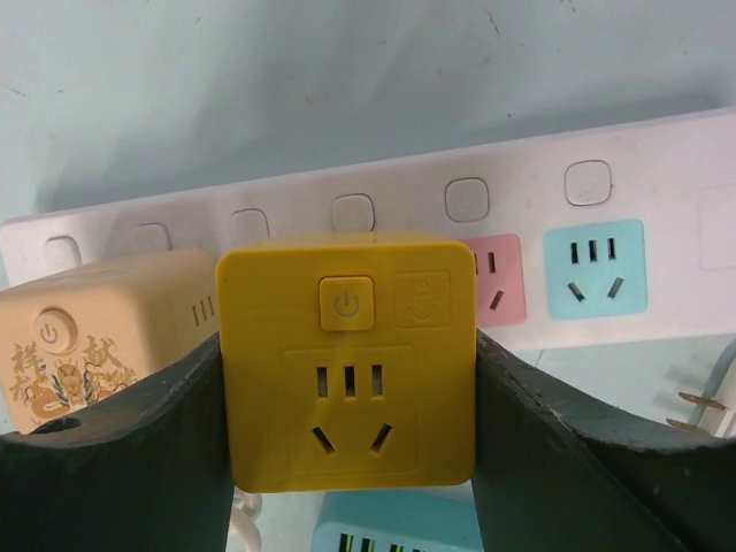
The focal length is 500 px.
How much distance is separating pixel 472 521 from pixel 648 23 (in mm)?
216

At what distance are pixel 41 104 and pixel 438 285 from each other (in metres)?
0.217

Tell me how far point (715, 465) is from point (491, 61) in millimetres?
185

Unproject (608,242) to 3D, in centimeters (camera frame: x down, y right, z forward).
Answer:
(-1.2, 8.5, 17.7)

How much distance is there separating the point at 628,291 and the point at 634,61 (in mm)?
90

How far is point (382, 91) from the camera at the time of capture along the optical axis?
0.205 meters

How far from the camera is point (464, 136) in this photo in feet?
0.671

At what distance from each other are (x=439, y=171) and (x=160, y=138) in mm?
128

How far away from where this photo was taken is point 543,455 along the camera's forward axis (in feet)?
0.266

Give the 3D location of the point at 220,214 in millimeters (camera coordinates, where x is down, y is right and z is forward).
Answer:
(-24, -58, 193)

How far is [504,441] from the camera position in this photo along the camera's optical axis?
10.1 centimetres

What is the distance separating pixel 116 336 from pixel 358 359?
0.251 feet

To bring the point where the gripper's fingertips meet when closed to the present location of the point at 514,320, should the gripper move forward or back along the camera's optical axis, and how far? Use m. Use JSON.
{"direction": "forward", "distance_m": 0.037}

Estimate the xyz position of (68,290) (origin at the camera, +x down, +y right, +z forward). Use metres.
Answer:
(0.004, -0.087, 0.140)

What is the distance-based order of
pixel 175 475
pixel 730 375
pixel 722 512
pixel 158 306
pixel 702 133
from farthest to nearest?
pixel 730 375, pixel 702 133, pixel 158 306, pixel 175 475, pixel 722 512

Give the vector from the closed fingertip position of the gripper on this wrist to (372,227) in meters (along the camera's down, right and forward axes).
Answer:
(-0.036, 0.006, 0.037)

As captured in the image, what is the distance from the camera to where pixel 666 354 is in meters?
0.211

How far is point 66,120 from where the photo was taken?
0.733ft

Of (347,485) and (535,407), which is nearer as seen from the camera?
(535,407)

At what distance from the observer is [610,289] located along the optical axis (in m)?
0.180

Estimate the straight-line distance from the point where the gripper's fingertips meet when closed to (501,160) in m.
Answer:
0.083

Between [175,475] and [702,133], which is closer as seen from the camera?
[175,475]

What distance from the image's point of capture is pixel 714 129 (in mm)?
167

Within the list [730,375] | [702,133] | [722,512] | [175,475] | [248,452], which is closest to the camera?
[722,512]

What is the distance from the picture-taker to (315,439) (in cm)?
11.3

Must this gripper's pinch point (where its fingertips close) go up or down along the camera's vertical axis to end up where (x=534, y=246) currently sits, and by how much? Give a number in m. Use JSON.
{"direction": "up", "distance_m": 0.028}
